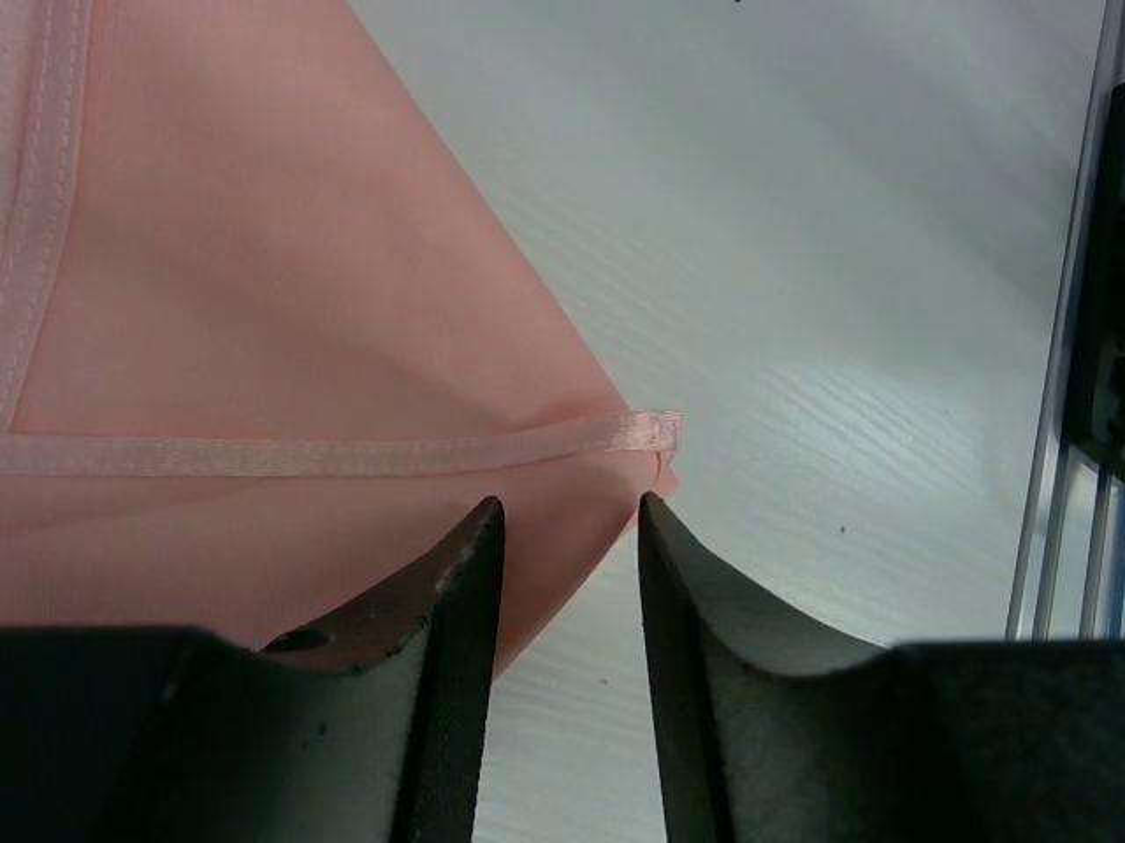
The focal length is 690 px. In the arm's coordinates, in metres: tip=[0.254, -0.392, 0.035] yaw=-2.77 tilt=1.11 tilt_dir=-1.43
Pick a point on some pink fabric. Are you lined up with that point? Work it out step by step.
Pink fabric: pixel (283, 350)
Spot straight below the gripper: (527, 515)
Gap right in the image ≈ -0.058 m
Gap up in the image ≈ 0.034 m
Image right, in the arm's axes = (cos(yaw), sin(yaw)) = (cos(-2.77), sin(-2.77)) = (-0.932, -0.363)
Image up, in the arm's axes = (-sin(yaw), cos(yaw)) = (0.363, -0.932)
Move = gap right × image right + gap up × image up = -0.058 × (-0.932, -0.363) + 0.034 × (0.363, -0.932) = (0.066, -0.011) m
Target = tip + move = (0.254, -0.392) + (0.066, -0.011) = (0.320, -0.403) m
Length of the move = √(0.066² + (-0.011)²) = 0.067 m
Lined up (within 0.02 m)? 0.067 ≥ 0.02, so no
